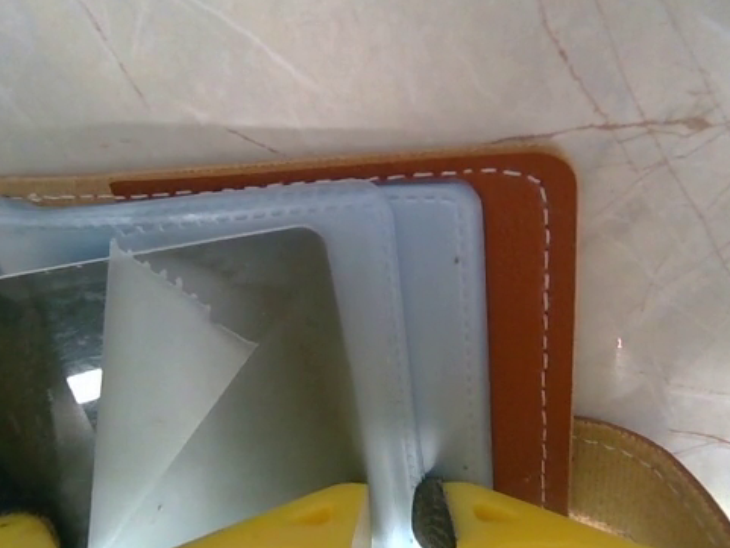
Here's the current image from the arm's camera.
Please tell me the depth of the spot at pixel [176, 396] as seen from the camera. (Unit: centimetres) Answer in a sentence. Measured from the camera, the spot at pixel [176, 396] is 8.5 centimetres away.
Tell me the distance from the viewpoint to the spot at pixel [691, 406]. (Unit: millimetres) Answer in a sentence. Measured from the camera, the spot at pixel [691, 406] is 81 millimetres away.
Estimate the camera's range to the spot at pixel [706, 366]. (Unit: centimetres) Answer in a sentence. The range from the camera to the spot at pixel [706, 366] is 7.8 centimetres.
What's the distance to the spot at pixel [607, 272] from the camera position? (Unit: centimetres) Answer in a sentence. In camera coordinates, the spot at pixel [607, 272] has a depth of 7.5 centimetres.
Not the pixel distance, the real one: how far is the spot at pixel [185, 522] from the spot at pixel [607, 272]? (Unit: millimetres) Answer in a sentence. Measured in 3D, the distance from the spot at pixel [185, 522] to the spot at pixel [607, 272] is 74 millimetres.
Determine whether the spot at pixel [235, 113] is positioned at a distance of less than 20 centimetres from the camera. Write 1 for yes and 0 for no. 1
